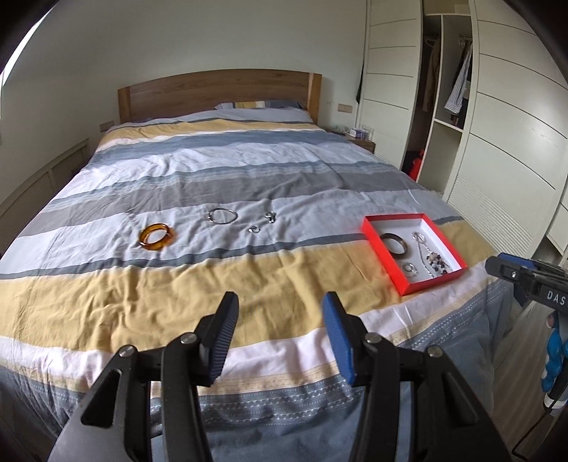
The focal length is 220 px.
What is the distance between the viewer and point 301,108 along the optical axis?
1.727m

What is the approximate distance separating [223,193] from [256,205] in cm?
11.4

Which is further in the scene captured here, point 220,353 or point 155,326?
point 155,326

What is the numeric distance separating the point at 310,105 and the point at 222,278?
195.4cm

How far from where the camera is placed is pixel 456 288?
35.3cm

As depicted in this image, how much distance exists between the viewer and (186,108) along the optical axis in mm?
1507

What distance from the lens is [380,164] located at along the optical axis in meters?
0.875

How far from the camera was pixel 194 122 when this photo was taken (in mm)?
1304

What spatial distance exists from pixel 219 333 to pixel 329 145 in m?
1.165

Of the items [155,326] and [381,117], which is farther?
[381,117]

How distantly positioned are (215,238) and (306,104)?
6.147ft

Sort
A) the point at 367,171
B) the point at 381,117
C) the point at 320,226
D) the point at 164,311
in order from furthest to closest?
the point at 381,117 > the point at 367,171 > the point at 320,226 > the point at 164,311

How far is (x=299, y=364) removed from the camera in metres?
0.255

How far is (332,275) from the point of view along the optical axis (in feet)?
1.255

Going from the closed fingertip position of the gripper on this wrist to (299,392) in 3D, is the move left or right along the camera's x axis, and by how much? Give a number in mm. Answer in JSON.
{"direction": "right", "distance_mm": 23}

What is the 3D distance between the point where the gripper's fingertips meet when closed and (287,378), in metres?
0.175

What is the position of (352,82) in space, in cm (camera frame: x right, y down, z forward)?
(73.4, -162.5, 174.2)

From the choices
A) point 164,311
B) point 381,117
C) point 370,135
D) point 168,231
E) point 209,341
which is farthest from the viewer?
point 370,135

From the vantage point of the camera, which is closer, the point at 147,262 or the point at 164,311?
the point at 164,311

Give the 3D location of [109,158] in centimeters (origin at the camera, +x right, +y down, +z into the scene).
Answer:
(-99.7, -47.0, 91.4)

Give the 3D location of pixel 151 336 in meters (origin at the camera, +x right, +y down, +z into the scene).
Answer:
(-0.188, 0.139, 0.252)

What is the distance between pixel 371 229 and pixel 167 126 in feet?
4.931

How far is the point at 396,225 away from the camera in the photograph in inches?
20.12

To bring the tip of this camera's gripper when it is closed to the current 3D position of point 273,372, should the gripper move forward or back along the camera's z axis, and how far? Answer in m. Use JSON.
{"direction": "forward", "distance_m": 0.107}

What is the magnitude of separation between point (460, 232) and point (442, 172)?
4.487ft

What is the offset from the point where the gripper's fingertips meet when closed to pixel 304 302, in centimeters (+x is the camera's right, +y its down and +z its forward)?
(3.7, 6.4, 20.2)

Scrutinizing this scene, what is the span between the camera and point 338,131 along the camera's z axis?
196.4cm
